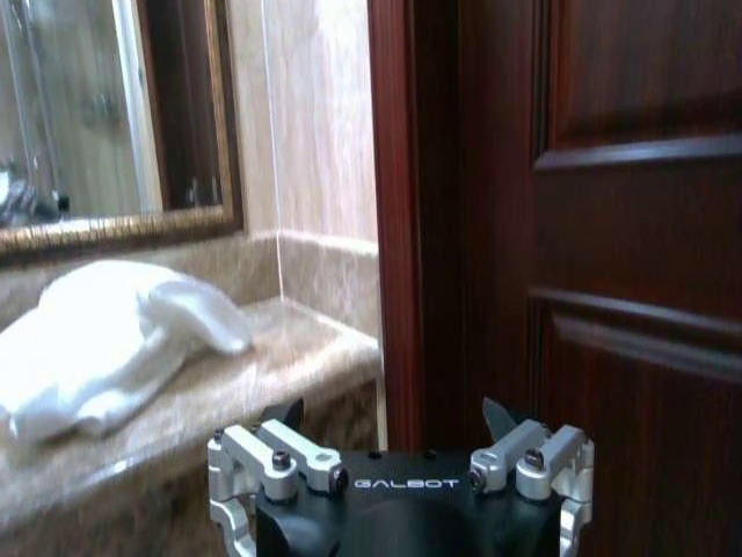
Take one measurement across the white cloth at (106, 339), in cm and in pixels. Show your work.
Real size: about 21.2 cm
Opposite edges: (67, 275), (145, 403)
Size in the image = sqrt((145 - 67)^2 + (403 - 275)^2) = 150 px
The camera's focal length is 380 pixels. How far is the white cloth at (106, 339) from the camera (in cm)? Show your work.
Distance from the camera = focal length * real size / size in the image = 380 * 21.2 / 150 = 53.7 cm
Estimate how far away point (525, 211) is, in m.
0.520
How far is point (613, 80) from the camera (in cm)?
42.2
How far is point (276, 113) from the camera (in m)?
0.835
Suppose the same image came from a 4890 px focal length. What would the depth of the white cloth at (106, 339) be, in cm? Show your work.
Distance from the camera = focal length * real size / size in the image = 4890 * 21.2 / 150 = 691.1 cm
